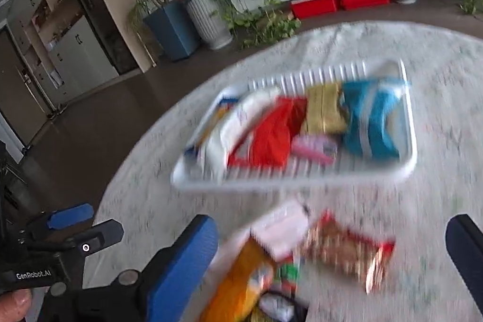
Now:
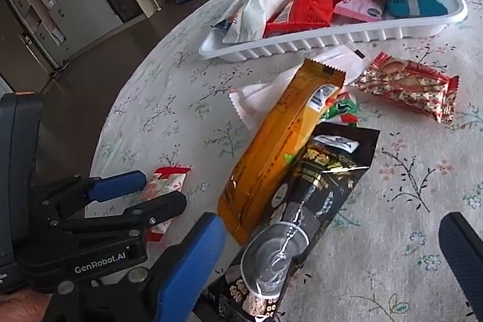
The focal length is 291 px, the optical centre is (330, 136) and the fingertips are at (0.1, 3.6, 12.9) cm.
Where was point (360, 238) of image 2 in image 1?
out of view
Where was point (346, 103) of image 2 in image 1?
[288, 270]
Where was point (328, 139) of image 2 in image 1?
[270, 303]
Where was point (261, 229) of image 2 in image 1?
out of view
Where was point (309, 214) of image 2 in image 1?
out of view
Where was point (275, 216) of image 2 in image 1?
out of view
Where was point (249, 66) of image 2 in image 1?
[216, 196]
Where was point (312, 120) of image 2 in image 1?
[253, 295]
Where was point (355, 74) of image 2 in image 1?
[299, 237]
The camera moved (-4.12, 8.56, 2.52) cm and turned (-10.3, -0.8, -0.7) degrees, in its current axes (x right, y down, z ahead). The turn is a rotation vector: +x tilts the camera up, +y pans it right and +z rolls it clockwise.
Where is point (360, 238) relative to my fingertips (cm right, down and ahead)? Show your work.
Match in image 1: out of view, so can't triangulate
Depth: about 15.5 cm
Right of the camera: about 1.7 cm
Down from the camera: about 5.8 cm
From the fingertips = (right, down, depth) - fingertips = (1.7, 5.8, 15.5) - (0.1, 3.6, 12.9) = (1.6, 2.2, 2.6) cm
If I closed now, would that point be between the fingertips? no
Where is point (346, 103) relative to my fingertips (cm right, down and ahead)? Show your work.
Match in image 1: (288, 270)
Lens distortion: too large to triangulate
Depth: about 19.6 cm
Right of the camera = (x - centre x) * depth / focal length = (346 - 330) * 19.6 / 291 = 1.1 cm
Down from the camera = (y - centre y) * depth / focal length = (103 - 136) * 19.6 / 291 = -2.2 cm
From the fingertips = (right, down, depth) - fingertips = (1.1, -2.2, 19.6) - (0.1, 3.6, 12.9) = (1.0, -5.8, 6.7) cm
If I closed now, would that point be between the fingertips? no
